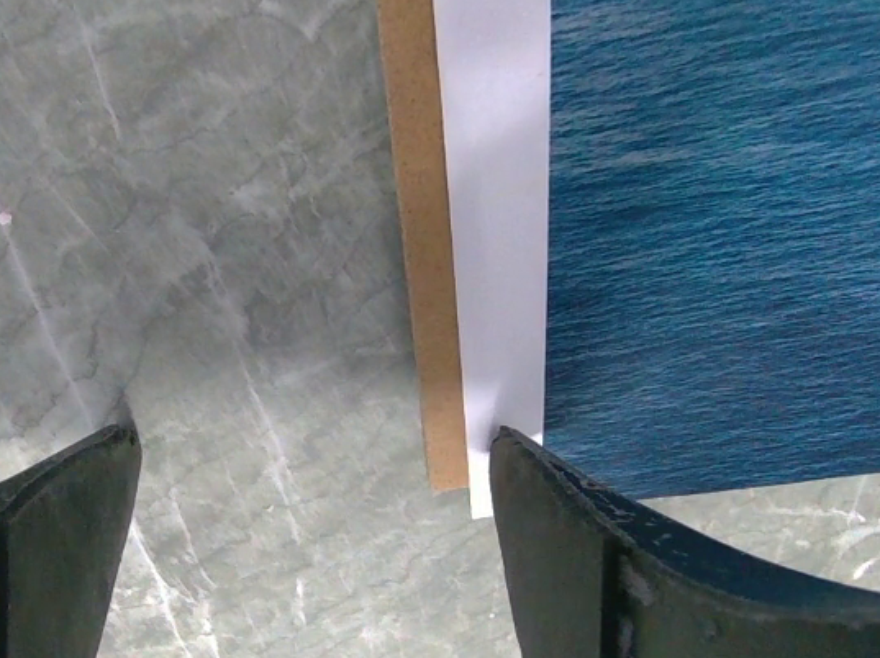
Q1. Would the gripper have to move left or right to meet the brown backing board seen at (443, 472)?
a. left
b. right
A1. b

